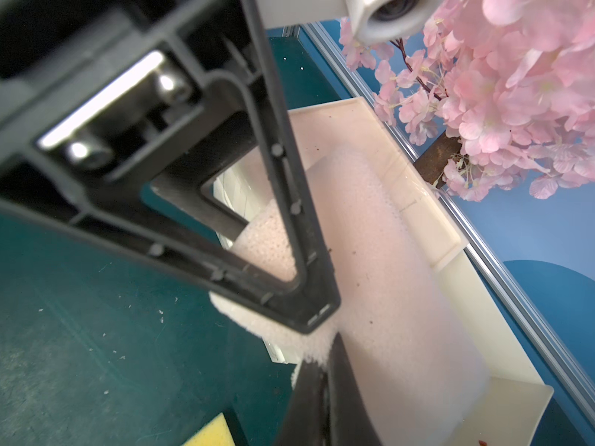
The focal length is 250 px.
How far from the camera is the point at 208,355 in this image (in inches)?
13.77

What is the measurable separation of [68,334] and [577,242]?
72.7 cm

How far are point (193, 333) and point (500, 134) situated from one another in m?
0.405

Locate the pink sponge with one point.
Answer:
(386, 290)

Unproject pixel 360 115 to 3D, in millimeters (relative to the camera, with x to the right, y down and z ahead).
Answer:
(79, -124, 295)

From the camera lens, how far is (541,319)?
1.438ft

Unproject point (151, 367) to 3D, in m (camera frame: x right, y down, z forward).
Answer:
(-0.177, 0.164, 0.331)

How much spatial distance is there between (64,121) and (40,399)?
387mm

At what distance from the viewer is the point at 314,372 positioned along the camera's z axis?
0.076m

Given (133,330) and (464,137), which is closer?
(464,137)

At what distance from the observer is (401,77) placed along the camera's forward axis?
28.2 cm

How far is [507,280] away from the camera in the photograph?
458mm

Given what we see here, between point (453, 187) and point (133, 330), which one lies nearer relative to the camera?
point (453, 187)

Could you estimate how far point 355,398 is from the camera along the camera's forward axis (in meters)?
0.066

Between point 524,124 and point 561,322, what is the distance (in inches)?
18.01

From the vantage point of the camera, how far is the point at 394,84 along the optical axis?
0.941ft

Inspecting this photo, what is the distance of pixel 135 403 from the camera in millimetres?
314

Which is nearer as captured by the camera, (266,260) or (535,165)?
(266,260)
